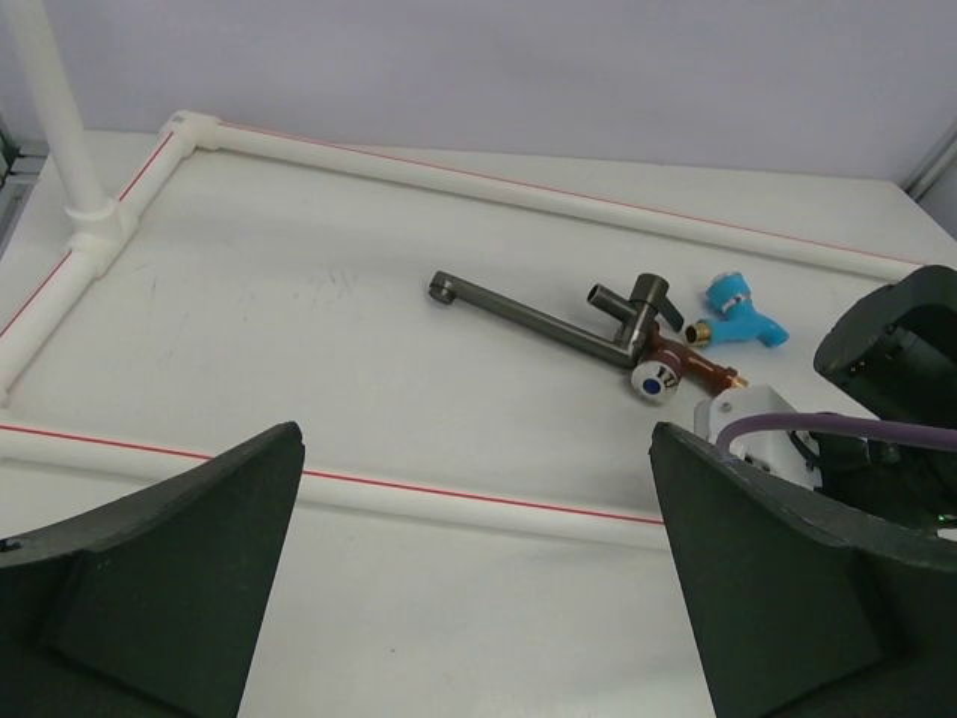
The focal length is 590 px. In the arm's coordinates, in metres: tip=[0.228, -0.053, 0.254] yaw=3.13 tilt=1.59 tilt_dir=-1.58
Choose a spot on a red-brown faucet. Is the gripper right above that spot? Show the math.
Red-brown faucet: at (681, 364)
Spot straight below the gripper: (399, 677)
Offset right in the image ≈ 0.219 m
Offset up in the image ≈ 0.250 m
Image right, in the arm's axes = (cos(yaw), sin(yaw)) = (cos(3.13), sin(3.13)) = (-1.000, 0.012)
Image up, in the arm's axes = (-sin(yaw), cos(yaw)) = (-0.012, -1.000)
Move = offset right × image right + offset up × image up = 0.219 × (-1.000, 0.012) + 0.250 × (-0.012, -1.000) = (-0.222, -0.247) m
Target = tip + move = (0.228, -0.053) + (-0.222, -0.247) = (0.006, -0.300) m
Distance to move = √((-0.222)² + (-0.247)²) = 0.332 m
Lined up (within 0.02 m)? 0.332 ≥ 0.02, so no
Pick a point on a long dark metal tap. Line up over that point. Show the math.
Long dark metal tap: at (546, 317)
Spot straight below the gripper: (399, 677)
Offset right in the image ≈ 0.103 m
Offset up in the image ≈ 0.289 m
Image right, in the arm's axes = (cos(yaw), sin(yaw)) = (cos(3.13), sin(3.13)) = (-1.000, 0.012)
Image up, in the arm's axes = (-sin(yaw), cos(yaw)) = (-0.012, -1.000)
Move = offset right × image right + offset up × image up = 0.103 × (-1.000, 0.012) + 0.289 × (-0.012, -1.000) = (-0.106, -0.288) m
Target = tip + move = (0.228, -0.053) + (-0.106, -0.288) = (0.122, -0.341) m
Distance to move = √((-0.106)² + (-0.288)²) = 0.307 m
Lined up already (within 0.02 m)? 0.307 ≥ 0.02, so no
